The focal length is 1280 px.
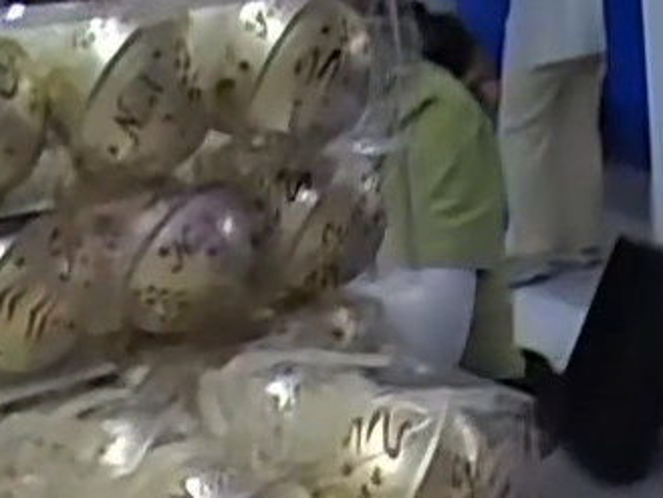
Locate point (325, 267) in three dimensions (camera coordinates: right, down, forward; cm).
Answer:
(-0.2, 0.6, 45.6)

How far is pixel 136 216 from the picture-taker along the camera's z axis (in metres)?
0.418

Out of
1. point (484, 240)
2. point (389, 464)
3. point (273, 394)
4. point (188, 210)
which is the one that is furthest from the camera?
point (484, 240)

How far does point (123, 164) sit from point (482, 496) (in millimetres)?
158

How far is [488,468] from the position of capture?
1.094ft

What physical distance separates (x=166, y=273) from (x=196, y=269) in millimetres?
10

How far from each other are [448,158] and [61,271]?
0.934 m

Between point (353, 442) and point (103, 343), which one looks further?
point (103, 343)

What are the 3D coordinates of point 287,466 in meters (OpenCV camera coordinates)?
(-0.012, 0.057, 0.339)

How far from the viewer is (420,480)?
1.091 ft

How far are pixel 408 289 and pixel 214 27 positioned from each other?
2.159 feet

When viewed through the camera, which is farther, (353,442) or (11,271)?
(11,271)

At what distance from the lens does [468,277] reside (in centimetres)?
116.2

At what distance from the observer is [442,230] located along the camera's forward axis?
3.947 ft

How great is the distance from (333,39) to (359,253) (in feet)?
0.269

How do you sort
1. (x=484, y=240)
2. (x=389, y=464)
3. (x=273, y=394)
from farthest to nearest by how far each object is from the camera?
(x=484, y=240), (x=273, y=394), (x=389, y=464)

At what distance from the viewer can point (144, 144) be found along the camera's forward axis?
0.401 m

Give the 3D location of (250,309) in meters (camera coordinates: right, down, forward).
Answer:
(-0.030, 0.022, 0.473)

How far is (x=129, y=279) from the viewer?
41.7cm

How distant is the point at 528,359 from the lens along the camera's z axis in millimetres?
1446

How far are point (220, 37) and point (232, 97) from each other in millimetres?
28

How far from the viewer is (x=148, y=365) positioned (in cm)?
44.1

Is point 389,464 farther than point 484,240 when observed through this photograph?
No
